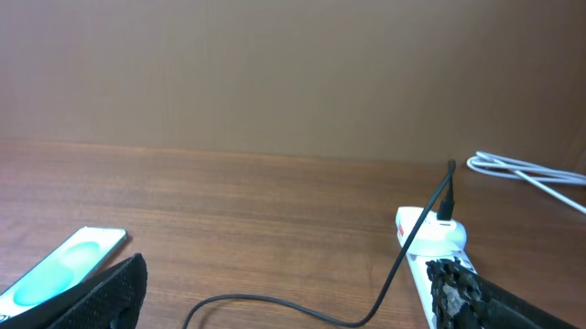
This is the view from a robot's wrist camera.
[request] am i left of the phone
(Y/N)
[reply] N
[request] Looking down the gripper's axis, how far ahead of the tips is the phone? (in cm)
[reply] 20.2cm
